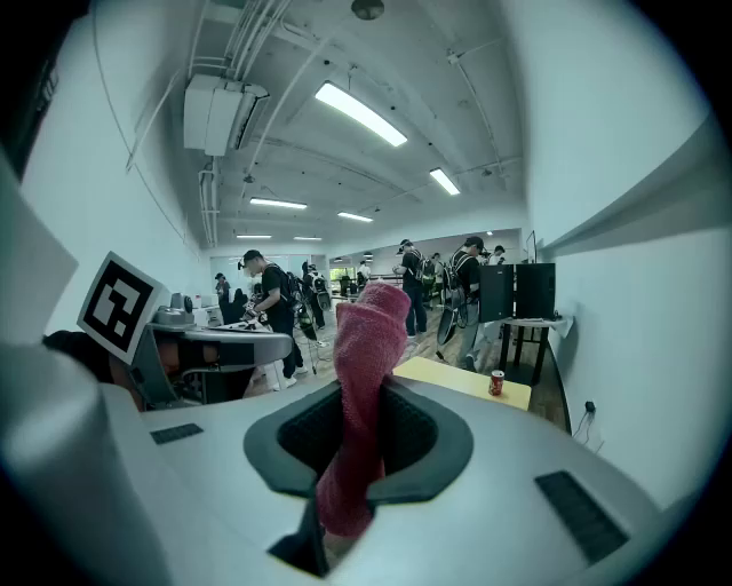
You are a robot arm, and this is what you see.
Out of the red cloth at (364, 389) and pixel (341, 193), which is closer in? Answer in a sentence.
The nearer to the camera, of the red cloth at (364, 389) and pixel (341, 193), is the red cloth at (364, 389).

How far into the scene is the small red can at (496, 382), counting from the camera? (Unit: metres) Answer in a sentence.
In camera coordinates, the small red can at (496, 382) has a depth of 0.520 metres.

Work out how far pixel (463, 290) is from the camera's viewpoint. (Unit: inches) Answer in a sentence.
Relative to the camera, pixel (463, 290) sits at a depth of 66.0 inches.

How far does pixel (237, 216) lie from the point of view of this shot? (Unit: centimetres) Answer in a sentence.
The camera is separated from pixel (237, 216) by 508.3 centimetres.

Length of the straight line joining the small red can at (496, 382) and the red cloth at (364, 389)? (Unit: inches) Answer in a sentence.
The actual distance between the small red can at (496, 382) and the red cloth at (364, 389) is close to 28.9 inches.

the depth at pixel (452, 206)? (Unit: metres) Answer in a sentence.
The camera is separated from pixel (452, 206) by 4.385 metres.

